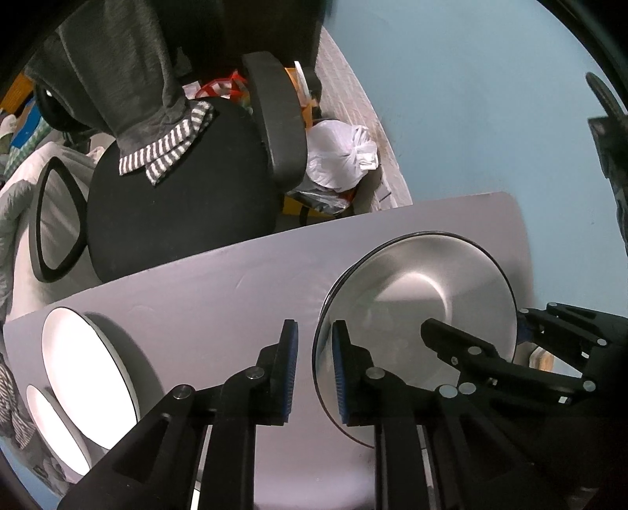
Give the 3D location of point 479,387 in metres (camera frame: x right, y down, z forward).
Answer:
(0.060, 0.044, 0.063)

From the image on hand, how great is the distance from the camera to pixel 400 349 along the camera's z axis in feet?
0.485

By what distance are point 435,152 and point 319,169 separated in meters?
0.304

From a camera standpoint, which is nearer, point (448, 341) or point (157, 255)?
point (448, 341)

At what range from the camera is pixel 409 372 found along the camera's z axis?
146 millimetres

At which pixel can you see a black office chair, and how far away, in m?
(176, 203), 0.410 m

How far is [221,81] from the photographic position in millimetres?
661

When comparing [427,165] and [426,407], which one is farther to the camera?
[427,165]

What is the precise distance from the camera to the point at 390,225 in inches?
8.35

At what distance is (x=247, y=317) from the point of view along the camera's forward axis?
0.644 ft

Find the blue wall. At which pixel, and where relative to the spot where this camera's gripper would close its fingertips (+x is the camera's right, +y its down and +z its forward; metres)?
(471, 98), offset (0.235, -0.281, 0.101)

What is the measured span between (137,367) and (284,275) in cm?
18.4

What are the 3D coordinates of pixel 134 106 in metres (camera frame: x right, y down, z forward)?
(-0.381, -0.339, 0.321)

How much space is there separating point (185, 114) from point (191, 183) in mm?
161

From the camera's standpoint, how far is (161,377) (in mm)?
185

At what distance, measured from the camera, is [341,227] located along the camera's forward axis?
0.208 metres

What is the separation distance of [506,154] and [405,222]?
20.8cm

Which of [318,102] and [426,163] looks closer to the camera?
[426,163]

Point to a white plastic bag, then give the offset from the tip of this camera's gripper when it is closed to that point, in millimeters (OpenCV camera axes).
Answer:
(342, 157), offset (73, -304, 423)

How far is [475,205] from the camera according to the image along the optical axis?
0.221 meters

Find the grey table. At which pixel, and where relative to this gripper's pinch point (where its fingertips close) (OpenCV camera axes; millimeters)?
(219,298), offset (-80, -6, 64)
